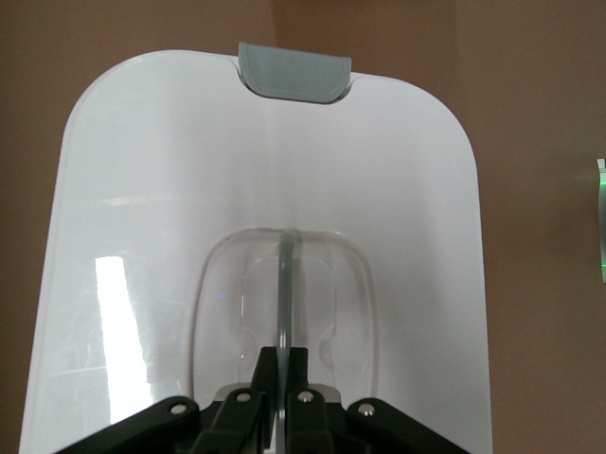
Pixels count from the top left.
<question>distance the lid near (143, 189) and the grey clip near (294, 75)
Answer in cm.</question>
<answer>10.3</answer>
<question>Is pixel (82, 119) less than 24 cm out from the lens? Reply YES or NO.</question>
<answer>YES.</answer>
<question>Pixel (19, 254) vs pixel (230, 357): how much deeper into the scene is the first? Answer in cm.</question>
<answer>22.3</answer>
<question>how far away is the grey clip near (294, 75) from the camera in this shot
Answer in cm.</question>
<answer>20.5</answer>
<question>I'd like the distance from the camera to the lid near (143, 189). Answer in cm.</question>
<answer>18.9</answer>
